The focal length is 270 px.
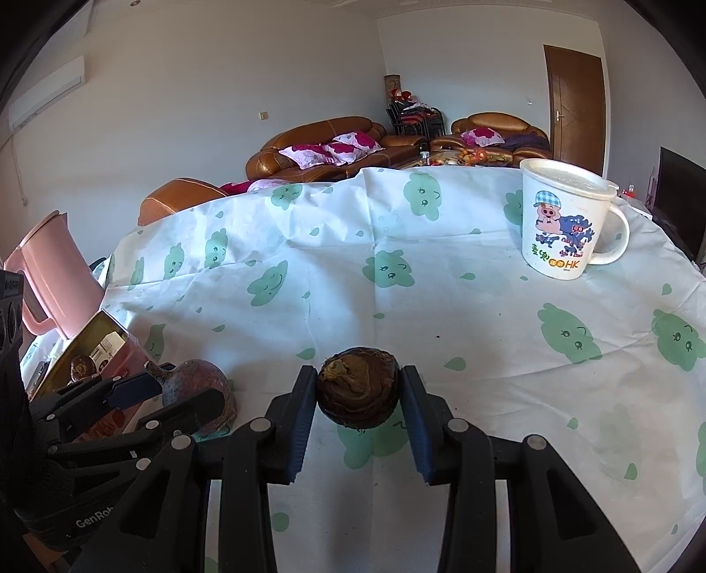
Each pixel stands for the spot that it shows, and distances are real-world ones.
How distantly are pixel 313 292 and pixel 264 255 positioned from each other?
4.87 inches

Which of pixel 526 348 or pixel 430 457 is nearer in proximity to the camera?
pixel 430 457

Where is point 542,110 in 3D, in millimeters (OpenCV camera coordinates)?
(2554, -2659, 2323)

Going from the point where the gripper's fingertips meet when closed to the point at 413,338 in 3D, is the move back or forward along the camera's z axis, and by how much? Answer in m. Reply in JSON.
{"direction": "forward", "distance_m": 0.053}

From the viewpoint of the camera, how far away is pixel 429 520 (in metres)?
0.092

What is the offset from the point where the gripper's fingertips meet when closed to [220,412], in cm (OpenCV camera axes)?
(-7.8, 2.5, 0.1)

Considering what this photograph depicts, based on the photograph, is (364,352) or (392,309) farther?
(392,309)

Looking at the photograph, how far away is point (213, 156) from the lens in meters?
2.032

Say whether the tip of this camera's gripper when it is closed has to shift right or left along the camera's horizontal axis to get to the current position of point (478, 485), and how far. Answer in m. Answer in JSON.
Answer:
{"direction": "right", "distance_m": 0.029}

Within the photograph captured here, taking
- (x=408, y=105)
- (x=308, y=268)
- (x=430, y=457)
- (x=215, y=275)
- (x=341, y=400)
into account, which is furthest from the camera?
(x=408, y=105)

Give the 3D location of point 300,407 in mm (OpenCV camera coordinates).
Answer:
(-20, 36, 89)

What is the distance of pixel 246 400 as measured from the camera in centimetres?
16.5

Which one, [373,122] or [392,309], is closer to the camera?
[392,309]

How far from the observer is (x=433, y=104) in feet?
10.679

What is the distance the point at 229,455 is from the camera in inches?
2.41

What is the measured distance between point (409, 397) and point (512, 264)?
0.669ft

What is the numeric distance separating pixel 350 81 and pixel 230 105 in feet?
6.164

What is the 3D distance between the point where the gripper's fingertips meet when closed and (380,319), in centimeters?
7.6

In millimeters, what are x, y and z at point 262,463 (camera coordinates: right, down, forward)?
(-27, 45, 64)

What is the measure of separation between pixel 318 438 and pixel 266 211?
0.947 feet

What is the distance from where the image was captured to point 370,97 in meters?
3.228

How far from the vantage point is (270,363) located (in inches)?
7.43

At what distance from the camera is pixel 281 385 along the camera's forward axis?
173 millimetres

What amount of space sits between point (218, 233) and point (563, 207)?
0.406m

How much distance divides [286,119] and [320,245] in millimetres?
3025

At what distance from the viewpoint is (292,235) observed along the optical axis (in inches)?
12.77

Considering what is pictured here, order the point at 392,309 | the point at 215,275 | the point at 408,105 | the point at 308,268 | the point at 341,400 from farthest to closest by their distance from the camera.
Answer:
the point at 408,105 → the point at 215,275 → the point at 308,268 → the point at 392,309 → the point at 341,400
